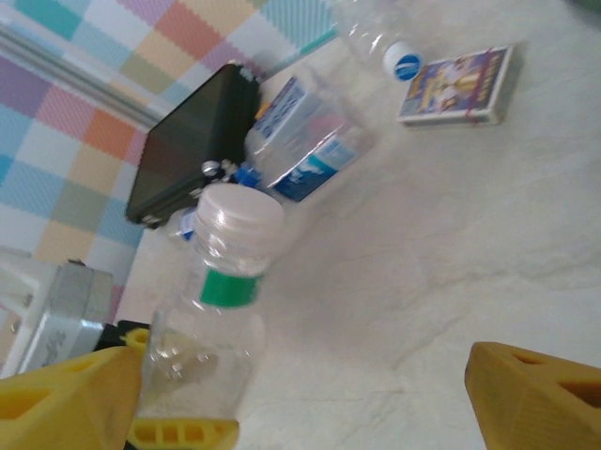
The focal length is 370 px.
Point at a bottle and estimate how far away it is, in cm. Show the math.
Location: (208, 333)
Edge pixels: (191, 416), (238, 185)
Size in pixels = sqrt((238 - 191)**2 + (416 - 185)**2) = 236 px
True size ~ 12.1 cm
Depth = focal length * true size / size in pixels = 370 * 12.1 / 236 = 19.0 cm
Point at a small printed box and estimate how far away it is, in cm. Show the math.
Location: (466, 89)
Edge pixels: (409, 88), (514, 84)
Size in pixels = sqrt((514 - 409)**2 + (88 - 84)**2) = 105 px
True size ~ 8.6 cm
Depth = focal length * true size / size in pixels = 370 * 8.6 / 105 = 30.3 cm
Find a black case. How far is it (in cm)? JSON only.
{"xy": [208, 128], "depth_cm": 52.3}
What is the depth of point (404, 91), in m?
0.371
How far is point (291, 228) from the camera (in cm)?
42.2
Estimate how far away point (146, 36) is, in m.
0.623
